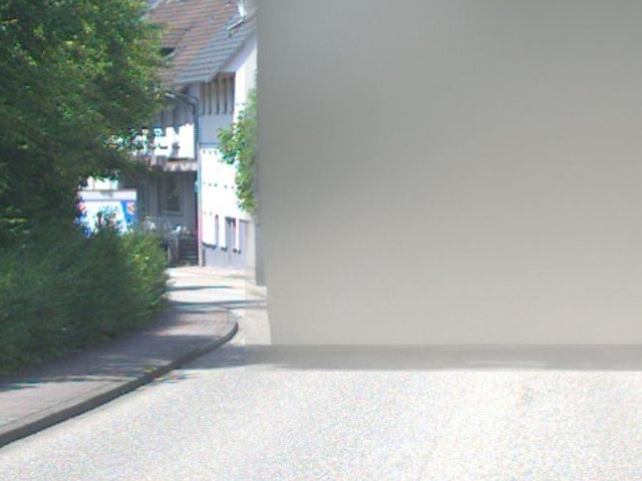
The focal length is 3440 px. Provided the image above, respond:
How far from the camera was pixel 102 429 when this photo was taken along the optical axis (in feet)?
92.7

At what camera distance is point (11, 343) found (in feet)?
111

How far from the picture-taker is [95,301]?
39.7m

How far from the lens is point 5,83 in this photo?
134 ft

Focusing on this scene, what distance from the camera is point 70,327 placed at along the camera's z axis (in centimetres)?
3829

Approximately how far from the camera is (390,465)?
2231 cm
